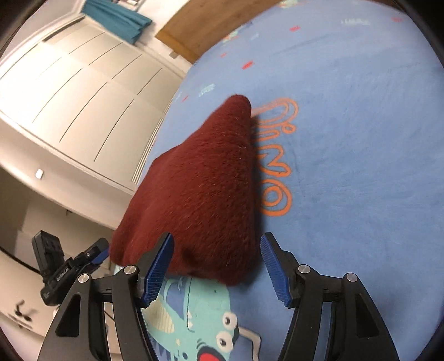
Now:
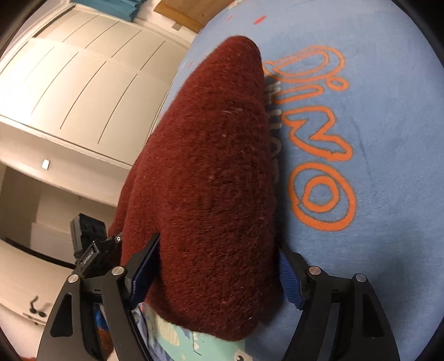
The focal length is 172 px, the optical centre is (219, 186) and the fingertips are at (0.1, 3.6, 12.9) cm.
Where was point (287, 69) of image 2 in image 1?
[260, 117]
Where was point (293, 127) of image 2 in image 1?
[259, 158]
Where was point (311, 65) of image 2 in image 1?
[276, 114]
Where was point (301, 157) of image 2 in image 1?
[262, 176]
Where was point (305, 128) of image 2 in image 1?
[266, 159]
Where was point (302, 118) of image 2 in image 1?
[264, 152]
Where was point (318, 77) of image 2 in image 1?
[278, 124]
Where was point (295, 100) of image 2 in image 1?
[262, 140]
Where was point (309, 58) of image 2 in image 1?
[276, 108]
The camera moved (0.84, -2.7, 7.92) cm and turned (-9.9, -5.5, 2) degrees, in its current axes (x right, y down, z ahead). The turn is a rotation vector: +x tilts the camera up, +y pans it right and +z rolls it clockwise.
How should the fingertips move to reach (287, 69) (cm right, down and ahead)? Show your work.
Same point in image 1: (260, 117)
Lens distortion: too large to triangulate
Estimated depth ~ 14.7 cm
Right of the camera ~ 7.5 cm
Down from the camera ~ -13.0 cm
From the fingertips = (right, down, depth) - fingertips = (7.5, -13.0, 14.7) - (0.1, 3.6, 12.9) = (7.4, -16.6, 1.8) cm
Is that point where the fingertips would close? no
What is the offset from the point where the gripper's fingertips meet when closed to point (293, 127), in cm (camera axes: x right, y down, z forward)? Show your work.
Same point in image 1: (259, 158)
Lens distortion: too large to triangulate
Estimated depth ~ 12.6 cm
Right of the camera ~ 6.1 cm
Down from the camera ~ -4.9 cm
From the fingertips = (right, down, depth) - fingertips = (6.1, -4.9, 12.6) - (0.1, 3.6, 12.9) = (6.0, -8.5, -0.3) cm
Is that point where the fingertips would close? no
